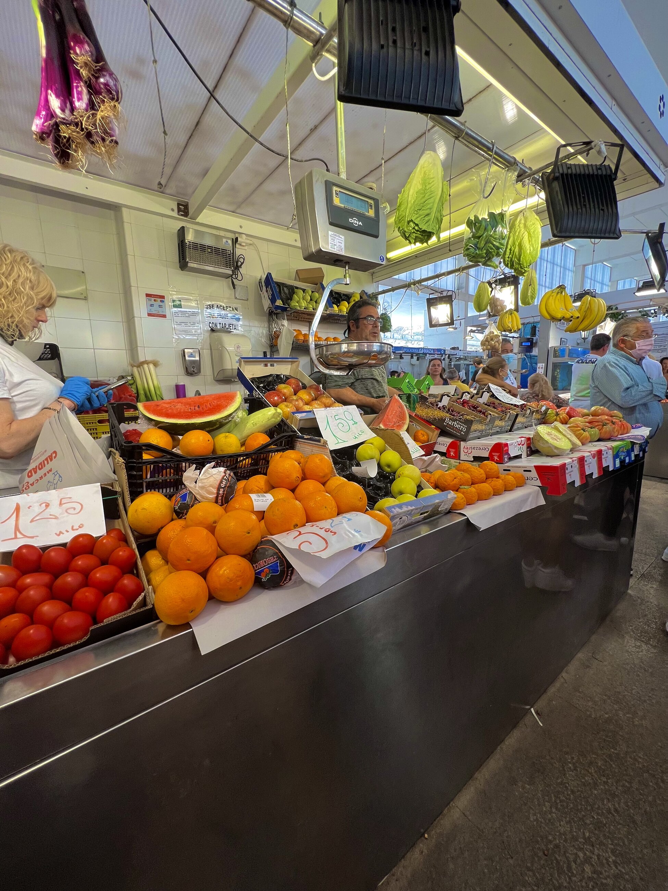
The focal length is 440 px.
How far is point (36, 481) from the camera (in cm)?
117.2
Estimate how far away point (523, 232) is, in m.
2.386
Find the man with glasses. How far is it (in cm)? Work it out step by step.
Pixel: (361, 378)
Edge pixels: (362, 413), (364, 299)
Size in the image = √((364 − 362)² + (413 − 299)²) = 114 px
Real size ≈ 59.2 cm
Depth = focal length × real size ÷ size in the image = 440 × 59.2 ÷ 114 = 228.5 cm
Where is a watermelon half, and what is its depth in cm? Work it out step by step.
Pixel: (192, 412)
Edge pixels: (144, 417), (240, 404)
Size in the image = √((240 − 144)² + (417 − 404)²) = 97 px
Real size ≈ 28.2 cm
Depth = focal length × real size ÷ size in the image = 440 × 28.2 ÷ 97 = 127.9 cm
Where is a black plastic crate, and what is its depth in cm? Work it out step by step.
Pixel: (178, 464)
Edge pixels: (123, 459), (319, 441)
Size in the image = √((319 − 123)² + (459 − 441)²) = 197 px
Real size ≈ 48.3 cm
Depth = focal length × real size ÷ size in the image = 440 × 48.3 ÷ 197 = 107.9 cm
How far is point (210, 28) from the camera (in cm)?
221.5
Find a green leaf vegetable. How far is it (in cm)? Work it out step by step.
Pixel: (422, 201)
Edge pixels: (413, 243), (433, 151)
Size in the image = √((433 − 413)² + (243 − 151)²) = 94 px
Real size ≈ 38.1 cm
Depth = focal length × real size ÷ size in the image = 440 × 38.1 ÷ 94 = 178.3 cm
